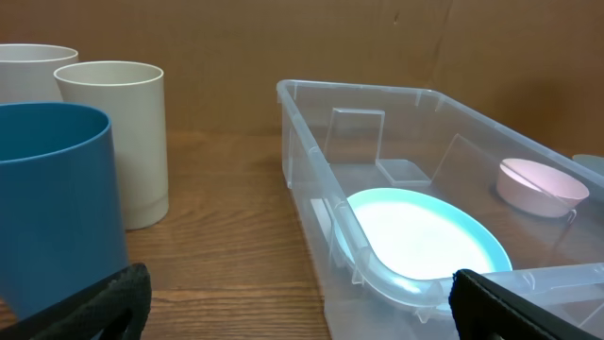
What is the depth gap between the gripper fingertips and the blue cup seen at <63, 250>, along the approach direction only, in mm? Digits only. 81
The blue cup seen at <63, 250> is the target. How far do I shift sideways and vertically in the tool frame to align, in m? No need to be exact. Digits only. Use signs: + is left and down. (0.15, 0.06)
